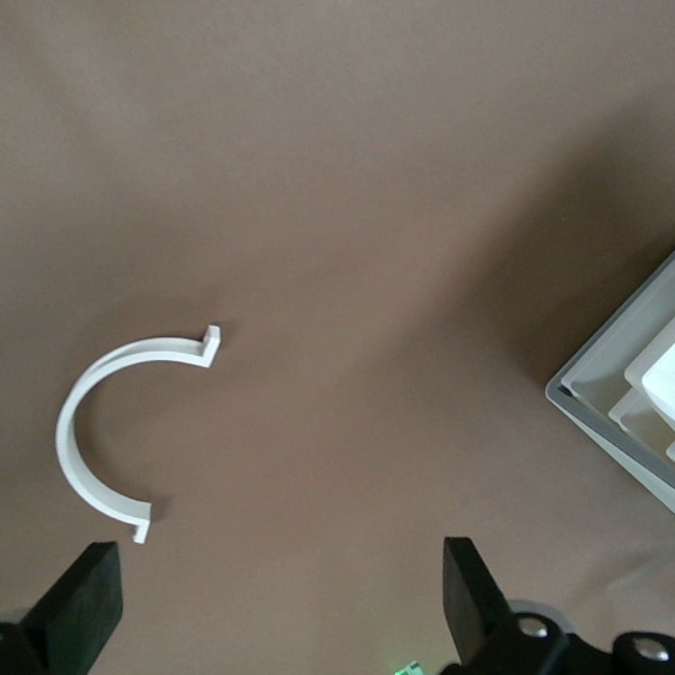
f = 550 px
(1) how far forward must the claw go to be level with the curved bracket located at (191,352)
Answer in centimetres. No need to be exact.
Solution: about 25 cm
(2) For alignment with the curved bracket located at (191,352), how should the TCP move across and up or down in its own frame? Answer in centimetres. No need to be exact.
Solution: left 9 cm, up 3 cm
